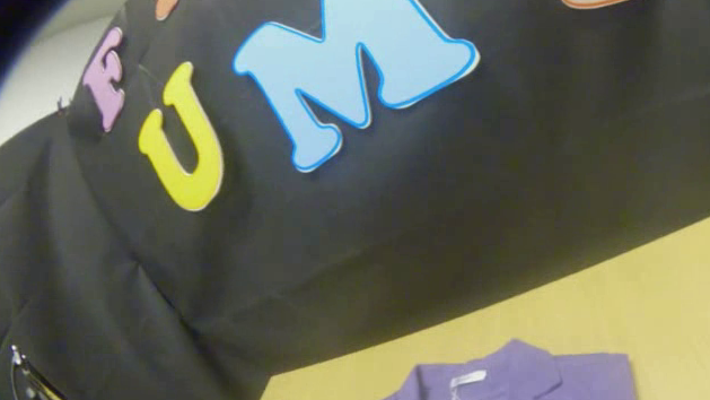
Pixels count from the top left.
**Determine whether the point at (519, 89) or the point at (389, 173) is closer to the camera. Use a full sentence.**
Out of the point at (519, 89) and the point at (389, 173), closest to the camera is the point at (519, 89).

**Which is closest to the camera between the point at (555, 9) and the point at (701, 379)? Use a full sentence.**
The nearer to the camera, of the point at (555, 9) and the point at (701, 379), is the point at (701, 379).

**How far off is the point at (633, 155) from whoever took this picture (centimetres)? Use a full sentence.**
From the viewpoint of this photo, the point at (633, 155) is 36.6 centimeters away.

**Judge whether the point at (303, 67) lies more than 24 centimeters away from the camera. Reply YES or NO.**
YES

